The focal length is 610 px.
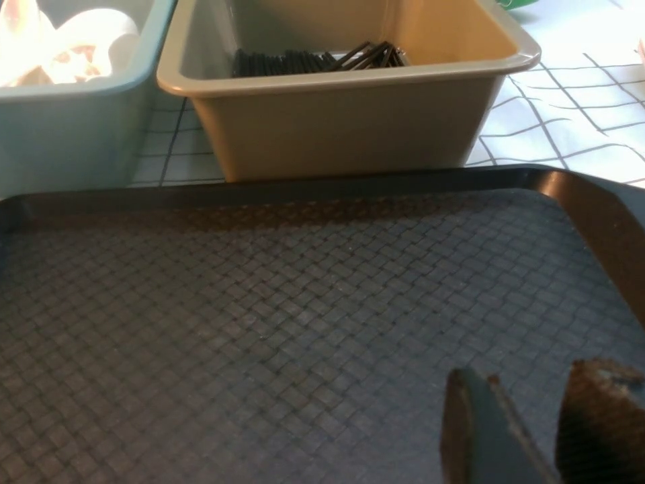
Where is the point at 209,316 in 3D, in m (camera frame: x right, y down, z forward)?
(-0.062, 0.042, 0.335)

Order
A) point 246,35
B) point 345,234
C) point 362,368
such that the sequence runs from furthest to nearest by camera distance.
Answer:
point 246,35 > point 345,234 > point 362,368

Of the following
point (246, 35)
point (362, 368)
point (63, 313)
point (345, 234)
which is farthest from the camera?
point (246, 35)

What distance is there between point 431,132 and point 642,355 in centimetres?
18.6

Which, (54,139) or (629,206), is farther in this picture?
(54,139)

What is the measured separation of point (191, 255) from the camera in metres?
0.378

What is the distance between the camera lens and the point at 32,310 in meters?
0.342

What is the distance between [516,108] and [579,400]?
1.529 ft

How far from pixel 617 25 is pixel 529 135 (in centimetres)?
29.6

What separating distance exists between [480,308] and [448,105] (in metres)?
0.135

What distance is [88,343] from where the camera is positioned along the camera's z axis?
0.321 m

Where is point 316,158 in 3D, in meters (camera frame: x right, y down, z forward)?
(-0.004, -0.057, 0.416)

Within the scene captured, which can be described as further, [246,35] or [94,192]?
[246,35]

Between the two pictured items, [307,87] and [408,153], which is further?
[408,153]

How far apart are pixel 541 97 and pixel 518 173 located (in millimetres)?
165

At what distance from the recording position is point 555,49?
641 mm

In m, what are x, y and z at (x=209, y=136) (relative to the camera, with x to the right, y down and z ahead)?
(-0.074, -0.069, 0.397)

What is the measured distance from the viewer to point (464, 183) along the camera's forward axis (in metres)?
0.420

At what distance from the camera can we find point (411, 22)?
0.621 metres

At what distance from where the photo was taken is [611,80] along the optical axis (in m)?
0.576

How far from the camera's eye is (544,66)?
610mm

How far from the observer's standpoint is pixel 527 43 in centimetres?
39.0

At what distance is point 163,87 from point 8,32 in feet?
0.755
